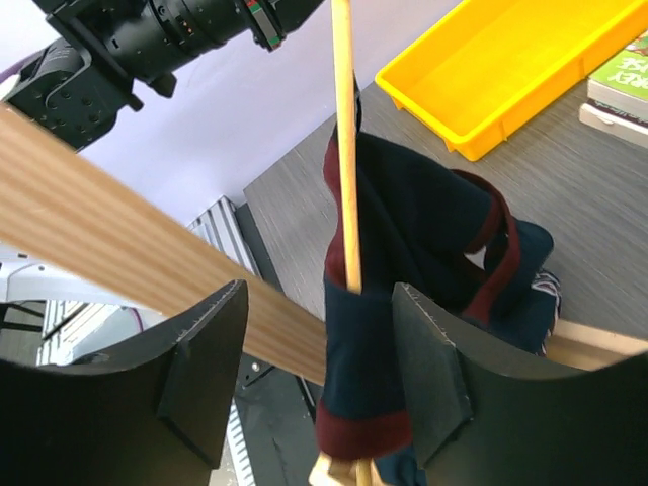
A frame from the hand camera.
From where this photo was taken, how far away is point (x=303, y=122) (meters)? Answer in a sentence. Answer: The z-distance from the camera to point (x=303, y=122) is 0.78 m.
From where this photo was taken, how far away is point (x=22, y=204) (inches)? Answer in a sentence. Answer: The estimated depth of point (x=22, y=204) from the camera is 6 in.
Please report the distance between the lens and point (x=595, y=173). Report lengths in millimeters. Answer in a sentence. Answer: Along the camera's viewing axis, point (x=595, y=173) is 457 mm out.
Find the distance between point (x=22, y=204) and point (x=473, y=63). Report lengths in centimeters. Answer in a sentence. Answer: Measured point to point, point (x=22, y=204) and point (x=473, y=63) are 66 cm apart.
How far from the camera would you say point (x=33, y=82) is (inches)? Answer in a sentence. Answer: Point (x=33, y=82) sits 11 in from the camera.
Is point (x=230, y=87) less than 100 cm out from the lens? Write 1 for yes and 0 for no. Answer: 1
